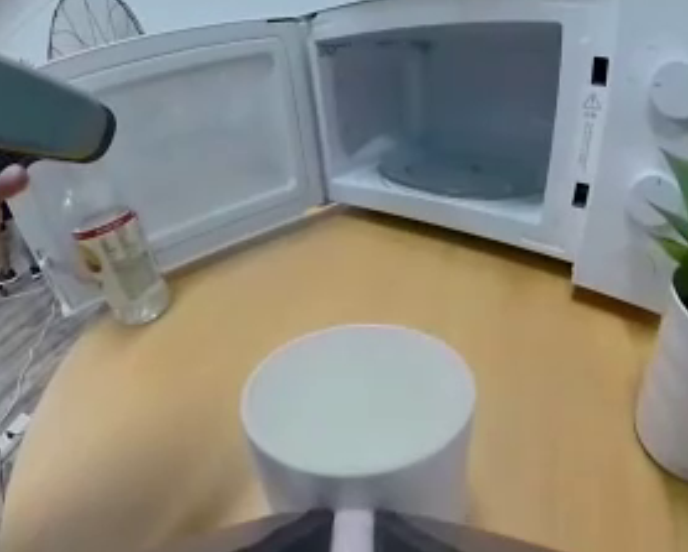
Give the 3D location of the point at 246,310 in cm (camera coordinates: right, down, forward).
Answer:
(-9.3, 3.2, 35.0)

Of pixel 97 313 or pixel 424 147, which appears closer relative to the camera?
pixel 97 313

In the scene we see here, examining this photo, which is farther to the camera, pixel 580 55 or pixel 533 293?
pixel 533 293

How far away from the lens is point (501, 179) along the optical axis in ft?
1.485

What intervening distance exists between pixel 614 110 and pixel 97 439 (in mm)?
439

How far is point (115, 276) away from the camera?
0.324m

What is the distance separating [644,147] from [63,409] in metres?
0.490

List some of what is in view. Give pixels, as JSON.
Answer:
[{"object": "cup", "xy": [357, 412]}]

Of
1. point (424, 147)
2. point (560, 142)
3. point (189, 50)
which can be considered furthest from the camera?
point (424, 147)

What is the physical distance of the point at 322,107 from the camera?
0.459m

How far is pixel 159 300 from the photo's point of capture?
361mm

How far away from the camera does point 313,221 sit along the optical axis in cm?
51.6

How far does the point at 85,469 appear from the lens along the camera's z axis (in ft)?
0.685

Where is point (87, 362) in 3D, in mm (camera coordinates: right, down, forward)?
(-243, 76, 311)

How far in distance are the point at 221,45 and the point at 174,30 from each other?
2.02 inches

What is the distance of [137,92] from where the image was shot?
336 millimetres

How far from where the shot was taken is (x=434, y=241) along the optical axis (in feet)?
1.398

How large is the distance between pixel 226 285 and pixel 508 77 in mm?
500
